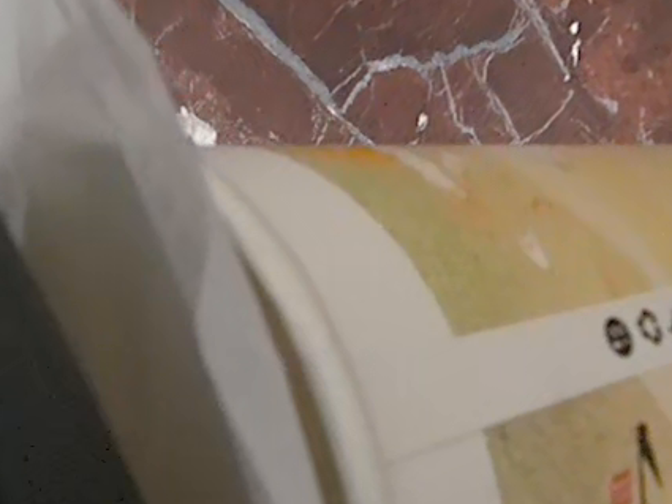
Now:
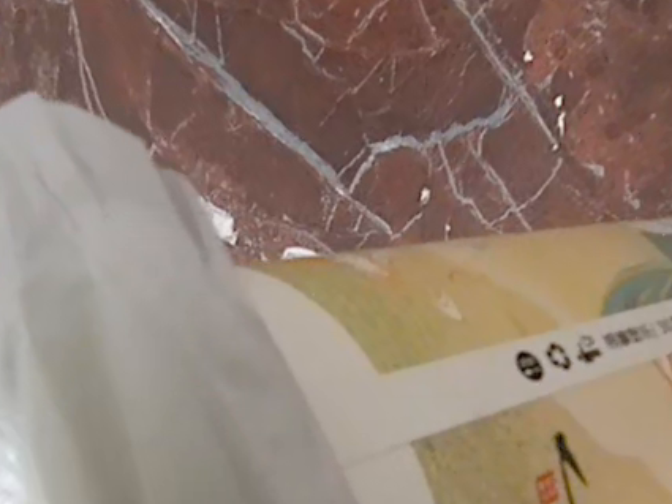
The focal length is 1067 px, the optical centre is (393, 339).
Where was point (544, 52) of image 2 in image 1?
out of view
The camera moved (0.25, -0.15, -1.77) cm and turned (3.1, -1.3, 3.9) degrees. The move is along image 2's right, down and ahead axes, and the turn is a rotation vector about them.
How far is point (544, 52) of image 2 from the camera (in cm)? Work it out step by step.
Match in image 1: out of view, so can't triangulate
Depth by eye ≈ 29.1 cm
